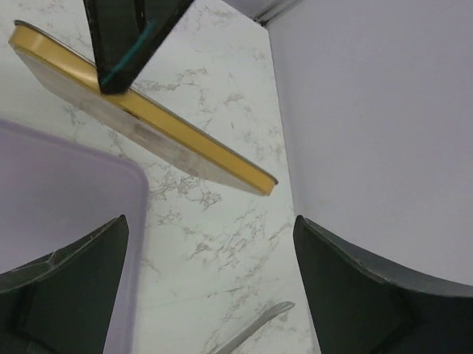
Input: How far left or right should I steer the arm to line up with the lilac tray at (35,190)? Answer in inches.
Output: The left/right displacement of the lilac tray relative to the tool tip is 7.5 inches left.
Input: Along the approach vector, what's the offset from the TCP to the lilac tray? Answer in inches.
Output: The axial distance from the jaws to the lilac tray is 5.4 inches.
